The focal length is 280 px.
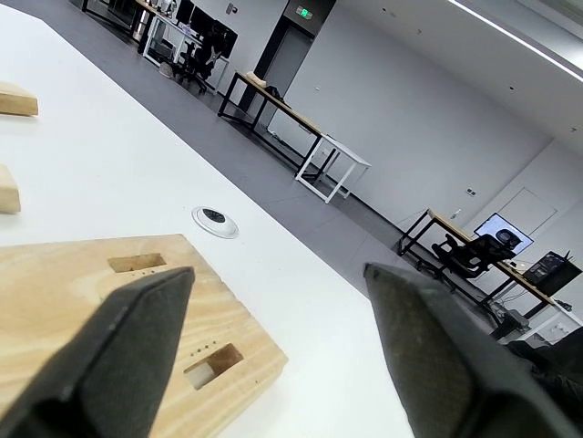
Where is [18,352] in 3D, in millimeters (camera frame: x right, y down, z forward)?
(-109, 46, 110)

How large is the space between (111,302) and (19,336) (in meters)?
0.088

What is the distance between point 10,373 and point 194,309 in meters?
0.083

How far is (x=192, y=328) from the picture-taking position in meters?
0.159

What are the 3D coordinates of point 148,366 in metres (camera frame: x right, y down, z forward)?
(-0.035, 0.032, 0.069)

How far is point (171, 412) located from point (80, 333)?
0.266 feet

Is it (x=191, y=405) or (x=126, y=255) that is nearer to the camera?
(x=191, y=405)

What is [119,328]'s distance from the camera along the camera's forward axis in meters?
0.061

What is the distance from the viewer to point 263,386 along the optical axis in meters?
0.156

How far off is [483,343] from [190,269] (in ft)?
0.271

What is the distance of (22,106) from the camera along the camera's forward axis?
273 millimetres

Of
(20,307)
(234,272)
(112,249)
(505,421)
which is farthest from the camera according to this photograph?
(234,272)

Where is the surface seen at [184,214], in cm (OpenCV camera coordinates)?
(-11.1, -2.4, 29.3)

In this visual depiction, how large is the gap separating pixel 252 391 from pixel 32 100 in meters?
0.353

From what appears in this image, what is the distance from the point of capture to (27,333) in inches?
4.58

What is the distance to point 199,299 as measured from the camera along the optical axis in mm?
177

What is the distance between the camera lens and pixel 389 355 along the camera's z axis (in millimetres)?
77

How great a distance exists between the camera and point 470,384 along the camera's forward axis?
0.169 feet

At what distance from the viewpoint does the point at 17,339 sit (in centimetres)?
11.2

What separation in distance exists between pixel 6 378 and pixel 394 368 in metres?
0.139

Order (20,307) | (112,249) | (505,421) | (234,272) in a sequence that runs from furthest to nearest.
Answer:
(234,272)
(112,249)
(20,307)
(505,421)

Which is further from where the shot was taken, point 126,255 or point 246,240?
point 246,240
